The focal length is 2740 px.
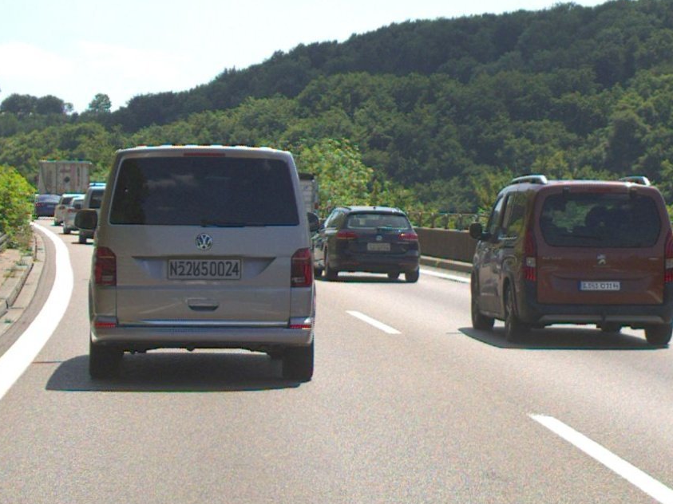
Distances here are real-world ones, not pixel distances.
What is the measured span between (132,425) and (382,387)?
404cm

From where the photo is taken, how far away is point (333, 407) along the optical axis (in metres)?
20.0

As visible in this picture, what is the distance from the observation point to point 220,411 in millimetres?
19711

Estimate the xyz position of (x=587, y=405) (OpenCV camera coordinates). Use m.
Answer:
(1.90, 1.16, 20.76)

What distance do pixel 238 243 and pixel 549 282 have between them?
787 cm

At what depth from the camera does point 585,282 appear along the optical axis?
28.8 metres

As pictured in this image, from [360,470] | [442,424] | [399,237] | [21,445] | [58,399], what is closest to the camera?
[360,470]

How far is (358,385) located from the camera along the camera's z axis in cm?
2241

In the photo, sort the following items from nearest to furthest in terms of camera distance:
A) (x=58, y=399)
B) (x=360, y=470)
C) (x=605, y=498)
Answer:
(x=605, y=498)
(x=360, y=470)
(x=58, y=399)

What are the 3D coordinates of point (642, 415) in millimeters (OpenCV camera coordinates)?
(2209, 1178, 19785)

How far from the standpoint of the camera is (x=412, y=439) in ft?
57.4

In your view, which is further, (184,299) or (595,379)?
(595,379)

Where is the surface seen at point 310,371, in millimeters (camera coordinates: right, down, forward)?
(-203, 954, 22055)

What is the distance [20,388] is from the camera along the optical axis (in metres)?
21.2

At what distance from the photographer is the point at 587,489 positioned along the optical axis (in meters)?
14.6

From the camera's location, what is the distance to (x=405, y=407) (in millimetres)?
20180

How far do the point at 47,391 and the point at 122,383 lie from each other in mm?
1146

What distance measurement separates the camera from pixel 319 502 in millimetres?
13682

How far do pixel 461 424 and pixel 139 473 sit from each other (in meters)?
4.06

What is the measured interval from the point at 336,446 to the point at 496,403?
3994 mm

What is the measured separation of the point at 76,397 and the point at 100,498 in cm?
671

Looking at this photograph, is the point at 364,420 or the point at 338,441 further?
the point at 364,420

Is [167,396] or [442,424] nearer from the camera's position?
[442,424]
